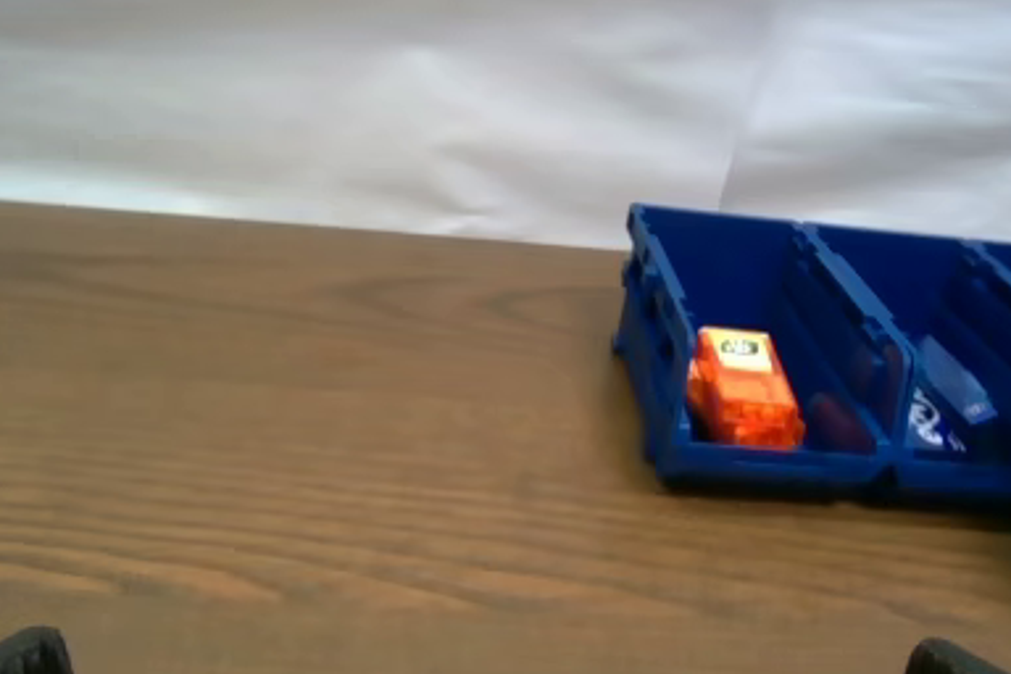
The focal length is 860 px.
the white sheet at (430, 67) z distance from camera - 55.8 centimetres
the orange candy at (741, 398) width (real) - 4.7 centimetres
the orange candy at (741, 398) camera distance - 38.7 centimetres
